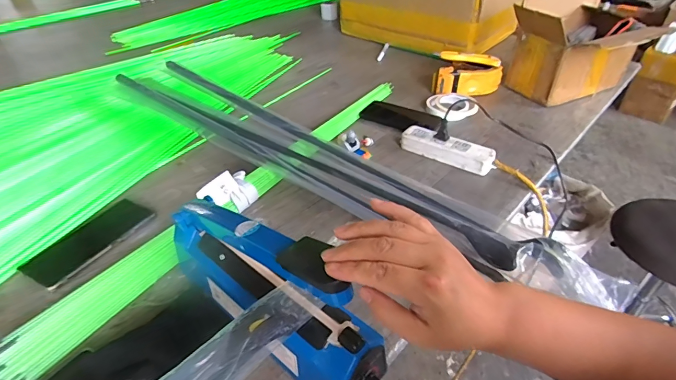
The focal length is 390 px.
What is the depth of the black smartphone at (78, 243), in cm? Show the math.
Edges: (33, 280), (145, 206)
Real size across the view ≈ 19.1 cm
Size in pixels = √((145 − 33)² + (280 − 206)²) = 134 px
Distance from the camera = focal length × real size / size in pixels = 390 × 19.1 / 134 = 55.6 cm
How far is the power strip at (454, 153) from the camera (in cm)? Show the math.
Edges: (401, 134), (494, 166)
Real size across the view ≈ 18.0 cm
Size in pixels = √((494 − 401)² + (166 − 134)²) = 98 px
Distance from the camera = focal length × real size / size in pixels = 390 × 18.0 / 98 = 71.6 cm
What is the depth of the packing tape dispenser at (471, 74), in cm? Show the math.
Edges: (433, 75), (501, 80)
Real size across the view ≈ 15.9 cm
Size in pixels = √((501 − 433)² + (80 − 75)²) = 68 px
Distance from the camera = focal length × real size / size in pixels = 390 × 15.9 / 68 = 91.2 cm
